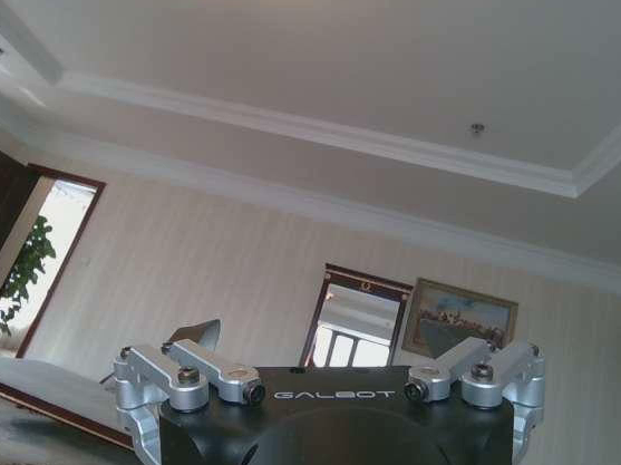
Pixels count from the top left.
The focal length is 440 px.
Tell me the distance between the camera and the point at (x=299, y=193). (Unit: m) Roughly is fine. 4.0 meters
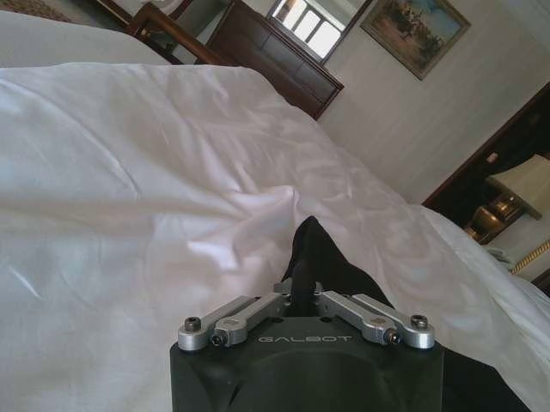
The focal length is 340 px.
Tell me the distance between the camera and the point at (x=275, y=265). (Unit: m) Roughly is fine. 0.3 meters
